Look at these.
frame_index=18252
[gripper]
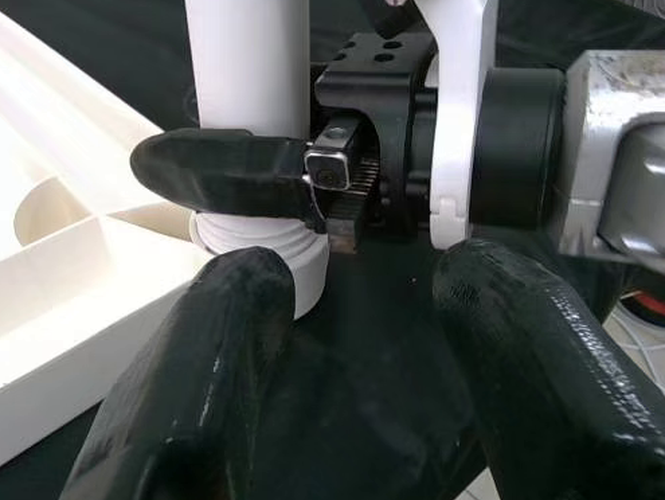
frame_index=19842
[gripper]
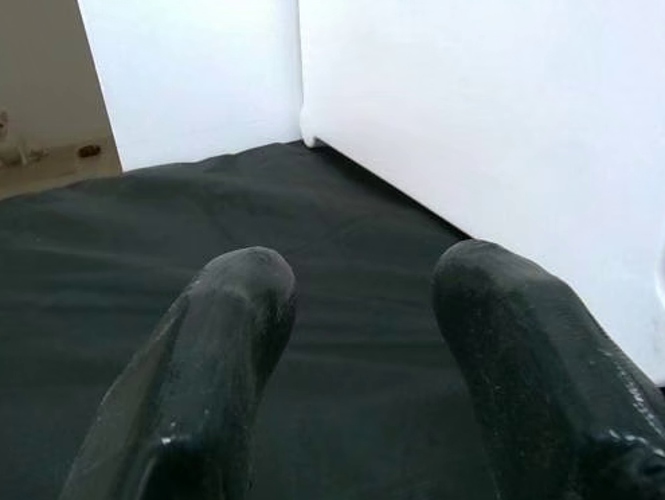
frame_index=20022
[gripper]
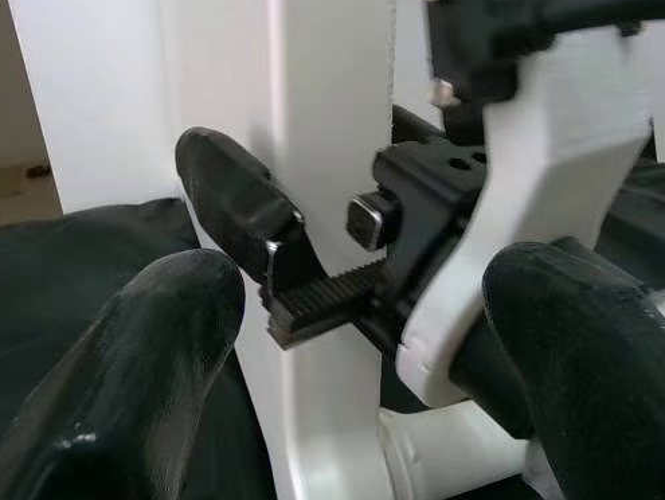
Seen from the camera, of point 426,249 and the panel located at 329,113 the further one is the panel located at 329,113.
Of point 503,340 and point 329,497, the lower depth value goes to point 503,340.
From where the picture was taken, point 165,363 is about 6.7 cm away.
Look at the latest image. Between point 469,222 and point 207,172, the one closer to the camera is point 469,222.
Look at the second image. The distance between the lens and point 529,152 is 30.0 cm.
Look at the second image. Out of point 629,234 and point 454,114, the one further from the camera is point 454,114.
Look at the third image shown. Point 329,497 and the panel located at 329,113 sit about 15.5 cm from each other.
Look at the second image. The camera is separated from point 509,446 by 7.6 cm.
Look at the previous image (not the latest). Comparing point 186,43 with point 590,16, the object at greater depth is point 186,43.
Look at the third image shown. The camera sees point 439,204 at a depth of 13.2 cm.
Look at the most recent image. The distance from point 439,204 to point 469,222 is 0.8 cm.
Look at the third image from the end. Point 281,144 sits 14.9 cm from the camera.
